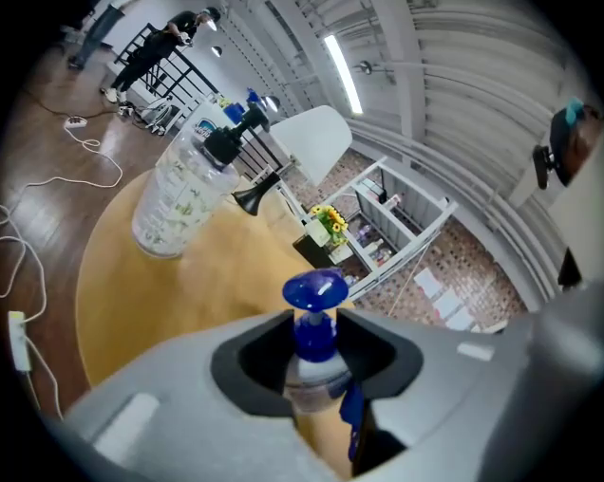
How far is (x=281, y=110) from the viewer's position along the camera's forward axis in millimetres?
3584

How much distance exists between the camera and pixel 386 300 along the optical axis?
1376mm

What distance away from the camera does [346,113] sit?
2.239 m

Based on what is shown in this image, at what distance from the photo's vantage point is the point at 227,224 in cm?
27.4

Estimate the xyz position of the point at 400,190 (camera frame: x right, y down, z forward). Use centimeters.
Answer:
(111.5, -58.3, 137.3)

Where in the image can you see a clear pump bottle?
(180, 199)

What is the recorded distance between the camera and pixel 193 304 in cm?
12.4

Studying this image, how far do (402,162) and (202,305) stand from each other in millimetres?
2847

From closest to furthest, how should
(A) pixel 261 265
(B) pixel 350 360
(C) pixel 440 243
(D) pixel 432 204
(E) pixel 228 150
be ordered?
1. (B) pixel 350 360
2. (E) pixel 228 150
3. (A) pixel 261 265
4. (D) pixel 432 204
5. (C) pixel 440 243

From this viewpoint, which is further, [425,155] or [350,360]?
[425,155]

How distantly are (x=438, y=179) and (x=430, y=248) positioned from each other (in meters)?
1.157

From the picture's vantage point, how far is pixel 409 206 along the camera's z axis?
1401 mm

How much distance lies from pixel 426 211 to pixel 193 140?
173.9 centimetres

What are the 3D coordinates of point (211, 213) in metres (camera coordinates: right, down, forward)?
(-0.088, -0.026, 0.126)

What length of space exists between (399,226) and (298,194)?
2.009 metres

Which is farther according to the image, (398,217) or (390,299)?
(398,217)

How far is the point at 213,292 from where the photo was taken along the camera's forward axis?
0.154 meters

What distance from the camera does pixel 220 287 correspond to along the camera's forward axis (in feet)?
0.554

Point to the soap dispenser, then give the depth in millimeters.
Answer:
(314, 342), 84 millimeters
